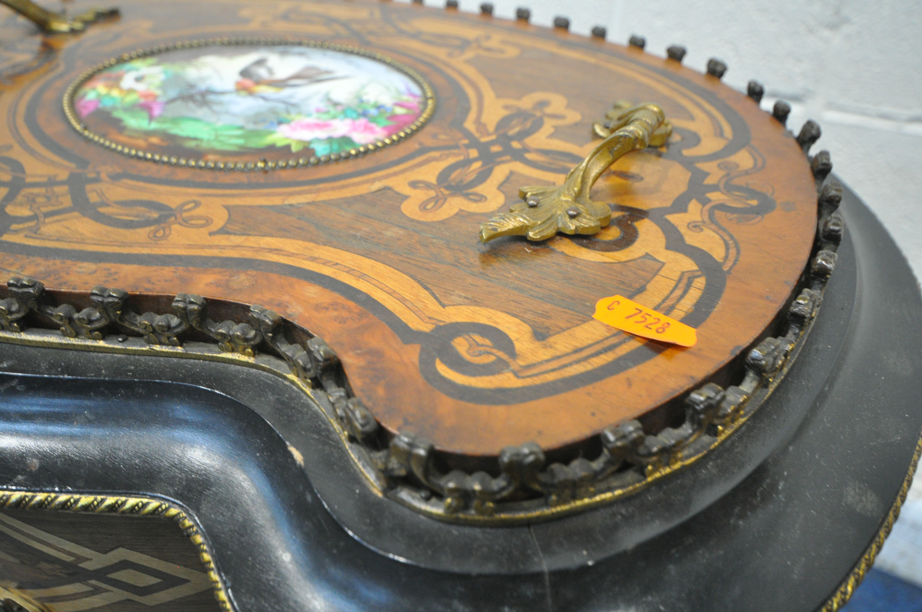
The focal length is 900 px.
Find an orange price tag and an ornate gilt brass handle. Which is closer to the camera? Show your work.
Orange price tag: pixel (643, 321), depth: about 29.4 cm
Ornate gilt brass handle: pixel (580, 180), depth: about 34.7 cm
Comparison: 29.4 < 34.7
Closer: orange price tag
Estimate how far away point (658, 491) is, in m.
0.28
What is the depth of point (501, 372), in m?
0.28
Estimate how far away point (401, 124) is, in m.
0.41
